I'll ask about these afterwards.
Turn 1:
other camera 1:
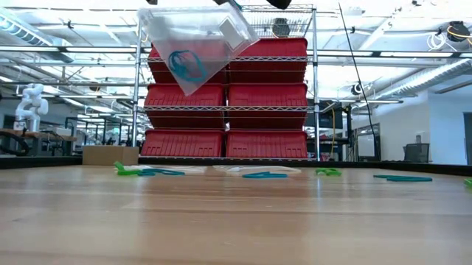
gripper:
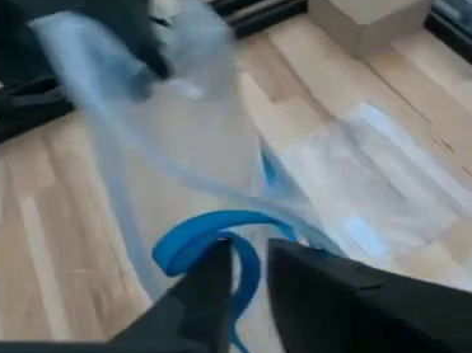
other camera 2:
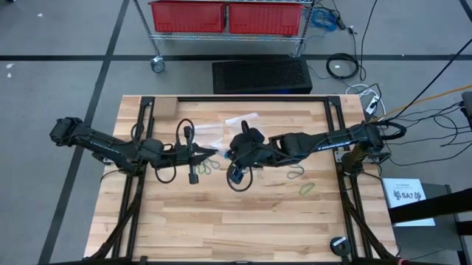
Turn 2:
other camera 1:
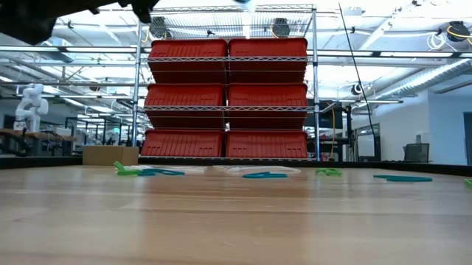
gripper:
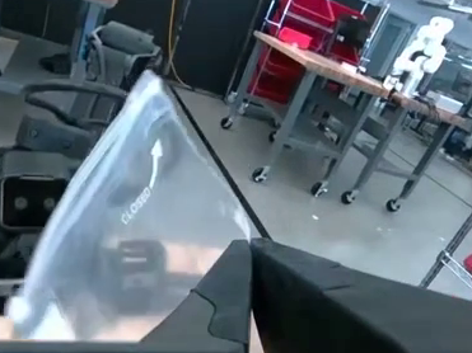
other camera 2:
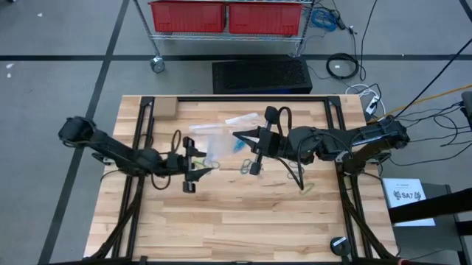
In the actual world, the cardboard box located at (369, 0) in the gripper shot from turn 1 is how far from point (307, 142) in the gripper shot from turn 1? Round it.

roughly 20 cm

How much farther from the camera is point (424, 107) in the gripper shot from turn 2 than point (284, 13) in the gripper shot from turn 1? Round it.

291 cm

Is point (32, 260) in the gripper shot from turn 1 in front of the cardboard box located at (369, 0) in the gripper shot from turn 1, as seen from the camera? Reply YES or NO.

YES

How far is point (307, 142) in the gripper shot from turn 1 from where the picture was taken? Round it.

roughly 46 cm

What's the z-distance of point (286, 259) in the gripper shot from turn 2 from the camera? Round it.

roughly 9 cm

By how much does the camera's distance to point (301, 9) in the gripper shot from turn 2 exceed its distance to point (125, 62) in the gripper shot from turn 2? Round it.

roughly 371 cm

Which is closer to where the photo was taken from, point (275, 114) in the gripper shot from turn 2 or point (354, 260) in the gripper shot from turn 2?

point (354, 260) in the gripper shot from turn 2

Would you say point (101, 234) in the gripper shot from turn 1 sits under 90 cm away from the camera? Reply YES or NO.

YES

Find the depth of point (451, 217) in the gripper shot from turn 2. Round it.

roughly 441 cm

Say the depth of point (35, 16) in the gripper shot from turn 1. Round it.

roughly 9 cm

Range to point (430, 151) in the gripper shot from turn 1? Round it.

roughly 44 cm

